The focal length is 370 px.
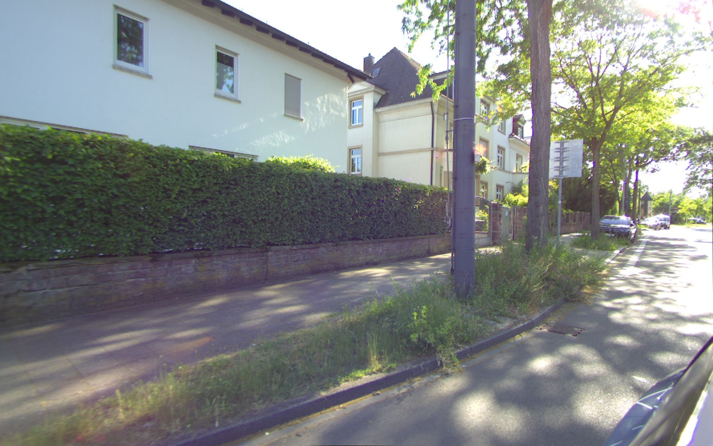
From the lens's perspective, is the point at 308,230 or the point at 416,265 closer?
the point at 308,230

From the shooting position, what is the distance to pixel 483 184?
28691 mm

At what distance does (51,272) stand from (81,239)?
51cm

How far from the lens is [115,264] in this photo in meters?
4.90

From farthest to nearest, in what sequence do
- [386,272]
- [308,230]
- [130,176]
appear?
1. [386,272]
2. [308,230]
3. [130,176]

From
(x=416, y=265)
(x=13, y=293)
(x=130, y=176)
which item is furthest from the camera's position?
(x=416, y=265)

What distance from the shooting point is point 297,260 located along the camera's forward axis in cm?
736

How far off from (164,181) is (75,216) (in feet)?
3.69

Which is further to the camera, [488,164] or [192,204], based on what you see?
[488,164]

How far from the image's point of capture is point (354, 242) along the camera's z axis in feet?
28.7

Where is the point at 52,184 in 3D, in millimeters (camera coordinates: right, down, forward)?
(-3504, -392, 4323)

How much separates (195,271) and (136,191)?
4.76 ft

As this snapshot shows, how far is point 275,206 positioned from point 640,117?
919 inches

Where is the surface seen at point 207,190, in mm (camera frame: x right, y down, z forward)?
(-2252, -417, 5737)

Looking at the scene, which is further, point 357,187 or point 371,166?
point 371,166

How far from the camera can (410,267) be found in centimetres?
902

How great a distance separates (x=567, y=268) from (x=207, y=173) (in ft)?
23.4

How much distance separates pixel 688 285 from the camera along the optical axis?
27.2 ft

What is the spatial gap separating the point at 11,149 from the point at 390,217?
732 centimetres

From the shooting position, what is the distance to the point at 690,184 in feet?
214

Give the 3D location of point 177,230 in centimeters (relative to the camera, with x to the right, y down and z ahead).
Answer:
(-263, 17, 556)

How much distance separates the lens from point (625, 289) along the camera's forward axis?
7.81 m

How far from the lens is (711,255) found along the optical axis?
14.8 meters
